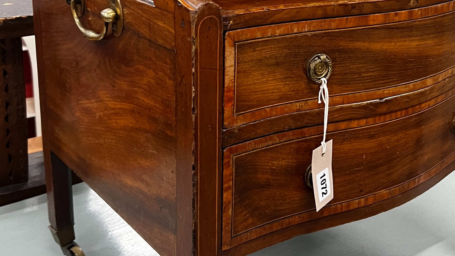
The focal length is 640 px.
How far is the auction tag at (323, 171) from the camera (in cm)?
109.5
